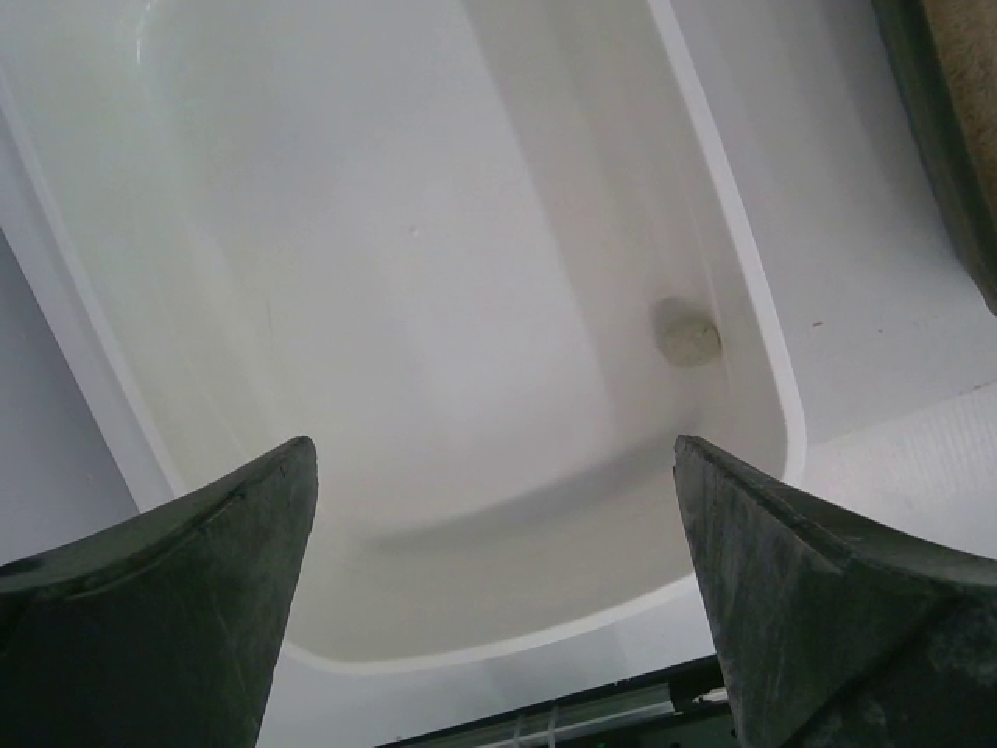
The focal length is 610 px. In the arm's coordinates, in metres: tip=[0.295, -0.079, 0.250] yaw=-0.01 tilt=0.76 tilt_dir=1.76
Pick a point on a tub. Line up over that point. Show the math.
Tub: at (775, 388)
Spot straight below the gripper: (570, 354)
Offset right in the picture: about 0.100 m
Offset up in the picture: about -0.006 m
Picture right, in the arm's axes = (cos(yaw), sin(yaw)) = (cos(-0.01), sin(-0.01)) = (1.000, -0.010)
Picture up, in the arm's axes = (-sin(yaw), cos(yaw)) = (0.010, 1.000)
Move = offset right * picture right + offset up * picture up = 0.100 * (1.000, -0.010) + (-0.006) * (0.010, 1.000) = (0.100, -0.007) m
Target = tip + move = (0.295, -0.079) + (0.100, -0.007) = (0.395, -0.086) m
Distance to move = sqrt(0.100^2 + (-0.007)^2) = 0.100 m
Lined up before the move (within 0.02 m)? 0.100 >= 0.02, so no
